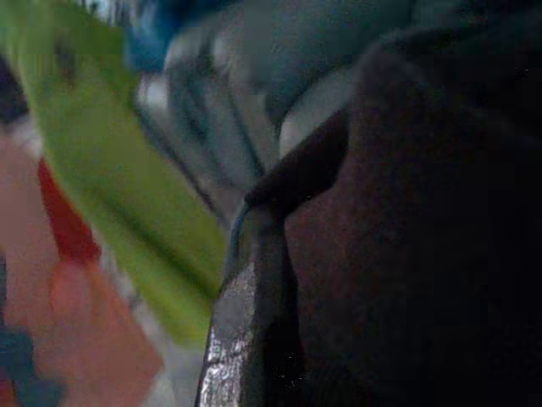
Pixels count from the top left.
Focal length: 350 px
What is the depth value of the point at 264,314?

Around 5.6 centimetres.

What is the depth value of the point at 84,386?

Around 45.3 centimetres.

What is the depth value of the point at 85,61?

Around 43.1 centimetres.

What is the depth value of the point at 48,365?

Around 42.5 centimetres.

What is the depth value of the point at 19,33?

Around 34.8 centimetres.

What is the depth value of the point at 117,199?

Around 40.2 centimetres.

